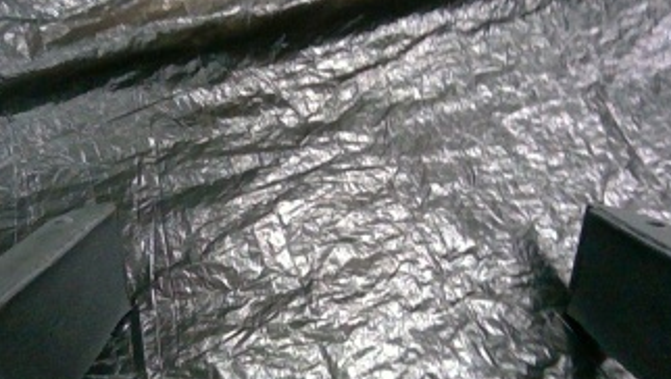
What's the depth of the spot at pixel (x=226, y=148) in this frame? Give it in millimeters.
112 mm
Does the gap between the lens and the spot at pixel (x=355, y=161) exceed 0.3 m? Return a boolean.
false
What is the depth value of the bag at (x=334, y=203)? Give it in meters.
0.108 m
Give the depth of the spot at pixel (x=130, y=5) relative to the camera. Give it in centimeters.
12.9 cm
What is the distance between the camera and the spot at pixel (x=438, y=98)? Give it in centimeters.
12.3 cm
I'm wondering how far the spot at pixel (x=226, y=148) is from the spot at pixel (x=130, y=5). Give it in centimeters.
5.8 cm
